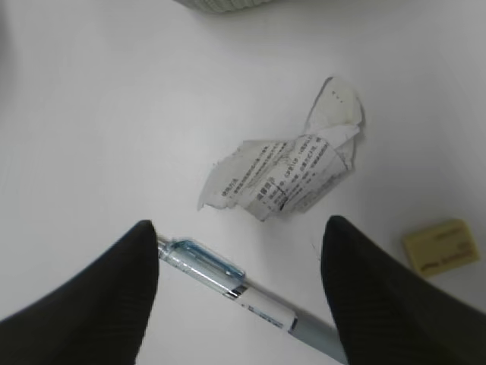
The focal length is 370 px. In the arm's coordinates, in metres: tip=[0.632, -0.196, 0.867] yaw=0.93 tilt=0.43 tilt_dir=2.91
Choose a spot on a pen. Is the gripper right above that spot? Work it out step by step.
Pen: pixel (228, 285)
Where the gripper would land: (257, 220)
Offset right in the picture ≈ -0.020 m
Offset up in the picture ≈ -0.041 m
Picture right, in the arm's axes = (cos(yaw), sin(yaw)) = (cos(0.93), sin(0.93)) = (0.598, 0.802)
Picture up, in the arm's axes = (-sin(yaw), cos(yaw)) = (-0.802, 0.598)
Move = offset right × picture right + offset up × picture up = -0.020 × (0.598, 0.802) + (-0.041) × (-0.802, 0.598) = (0.021, -0.041) m
Target = tip + move = (0.632, -0.196) + (0.021, -0.041) = (0.653, -0.237) m
Length of the move = √(0.021² + (-0.041)²) = 0.046 m
Lined up (within 0.02 m)? 0.046 ≥ 0.02, so no
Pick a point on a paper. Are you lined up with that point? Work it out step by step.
Paper: pixel (285, 175)
Where the gripper would land: (257, 220)
Offset right in the picture ≈ 0.012 m
Offset up in the picture ≈ 0.020 m
Picture right, in the arm's axes = (cos(yaw), sin(yaw)) = (cos(0.93), sin(0.93)) = (0.598, 0.802)
Picture up, in the arm's axes = (-sin(yaw), cos(yaw)) = (-0.802, 0.598)
Move = offset right × picture right + offset up × picture up = 0.012 × (0.598, 0.802) + 0.020 × (-0.802, 0.598) = (-0.009, 0.022) m
Target = tip + move = (0.632, -0.196) + (-0.009, 0.022) = (0.623, -0.174) m
Length of the move = √((-0.009)² + 0.022²) = 0.024 m
Lined up (within 0.02 m)? 0.024 ≥ 0.02, so no
